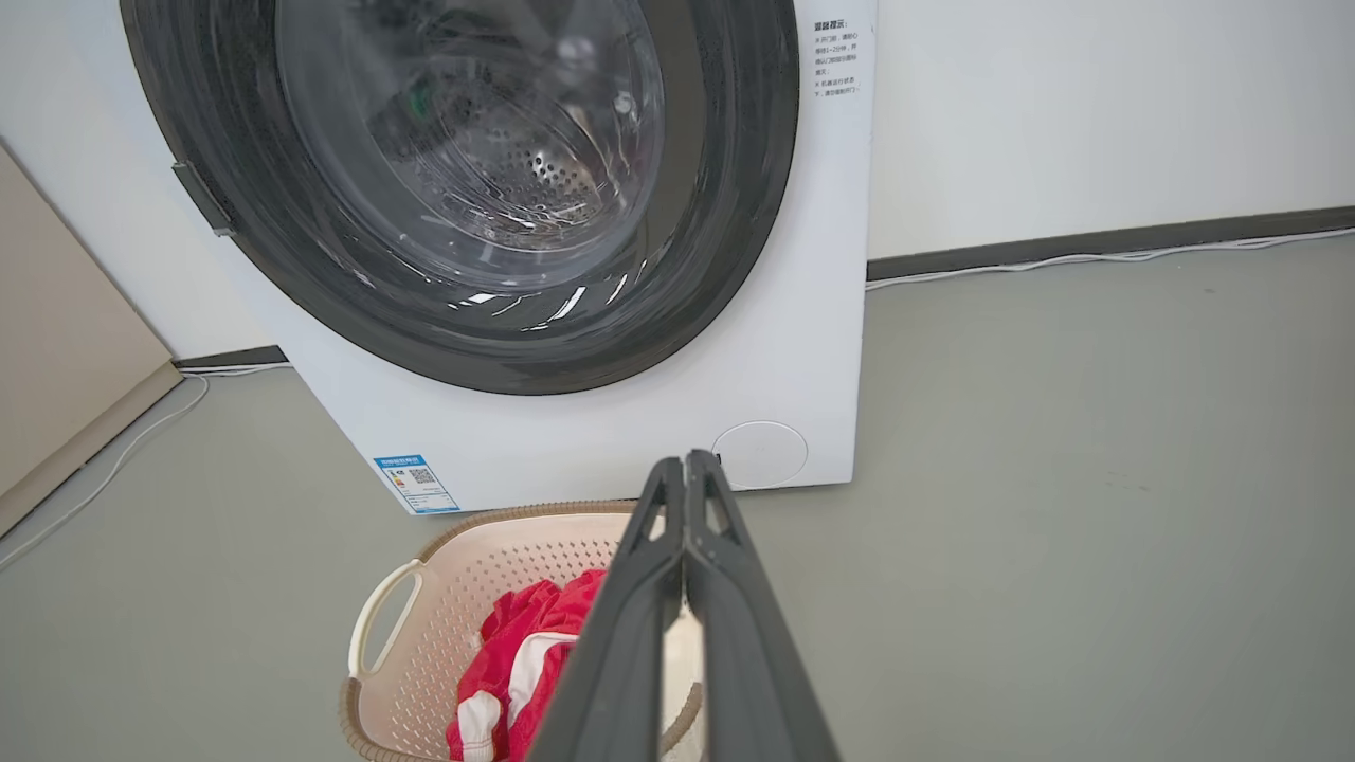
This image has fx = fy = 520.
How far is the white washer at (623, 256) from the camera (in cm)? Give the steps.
True span: about 57.9 cm
Endpoints: (218, 256), (865, 256)
Span in pixels = 865 - 218 = 647 px
Distance = focal length * true span / span in pixels = 520 * 57.9 / 647 = 46.5 cm
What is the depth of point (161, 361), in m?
1.196
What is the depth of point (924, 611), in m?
0.504
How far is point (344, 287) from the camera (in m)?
0.459
